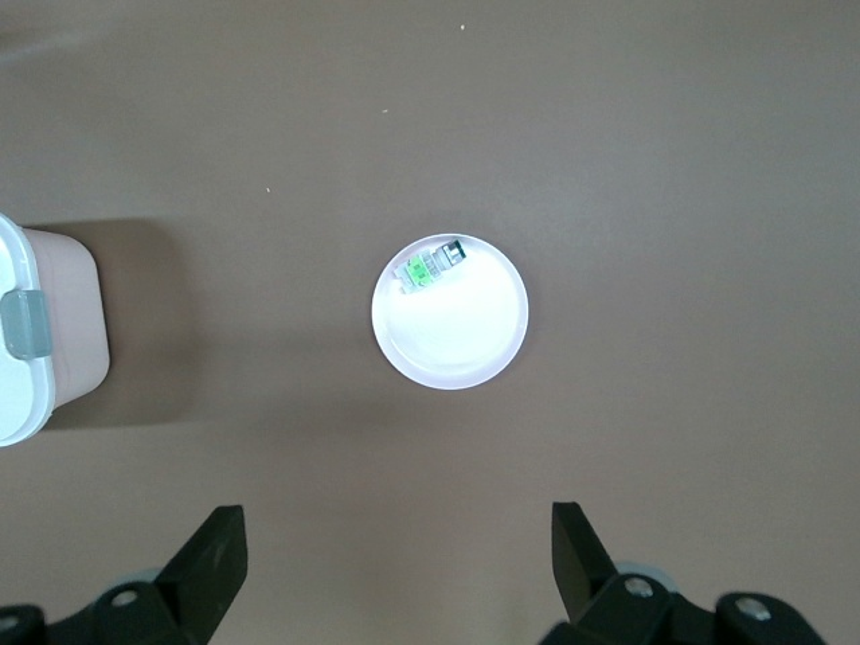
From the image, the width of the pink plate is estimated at 18.6cm.
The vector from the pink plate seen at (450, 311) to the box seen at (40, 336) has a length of 42.2cm.
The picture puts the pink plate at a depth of 62.9cm.
